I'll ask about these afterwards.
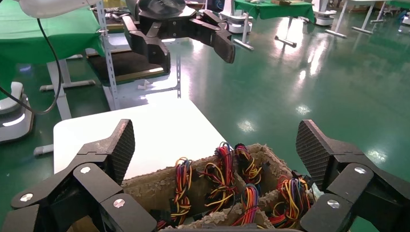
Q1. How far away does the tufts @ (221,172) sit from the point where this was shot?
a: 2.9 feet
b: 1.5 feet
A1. b

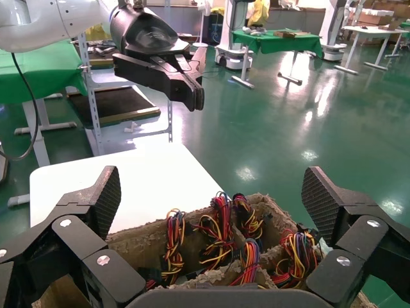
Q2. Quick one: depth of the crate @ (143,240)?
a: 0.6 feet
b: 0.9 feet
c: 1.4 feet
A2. c

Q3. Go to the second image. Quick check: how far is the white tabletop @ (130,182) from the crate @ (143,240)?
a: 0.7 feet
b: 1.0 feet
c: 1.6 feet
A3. c

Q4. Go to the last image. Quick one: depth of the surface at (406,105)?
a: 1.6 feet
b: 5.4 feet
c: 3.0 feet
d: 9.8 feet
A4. d

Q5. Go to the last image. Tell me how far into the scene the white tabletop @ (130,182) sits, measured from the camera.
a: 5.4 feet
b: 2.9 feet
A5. b

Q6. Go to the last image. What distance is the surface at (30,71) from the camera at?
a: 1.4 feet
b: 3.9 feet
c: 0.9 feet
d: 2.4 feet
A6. b

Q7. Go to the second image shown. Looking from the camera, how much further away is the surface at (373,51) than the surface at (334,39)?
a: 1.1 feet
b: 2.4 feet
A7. b

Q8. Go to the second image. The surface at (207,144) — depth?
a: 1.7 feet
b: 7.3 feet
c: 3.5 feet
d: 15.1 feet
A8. b

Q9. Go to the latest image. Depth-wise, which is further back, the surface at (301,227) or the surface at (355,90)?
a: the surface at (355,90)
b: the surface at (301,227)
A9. a

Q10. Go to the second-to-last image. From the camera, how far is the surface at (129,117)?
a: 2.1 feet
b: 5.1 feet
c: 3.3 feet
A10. c

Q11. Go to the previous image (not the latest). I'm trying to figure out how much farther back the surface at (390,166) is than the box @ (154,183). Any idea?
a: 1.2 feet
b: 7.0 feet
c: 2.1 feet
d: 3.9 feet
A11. d

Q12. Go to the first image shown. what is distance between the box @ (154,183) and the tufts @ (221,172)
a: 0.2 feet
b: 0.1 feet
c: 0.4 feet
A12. c

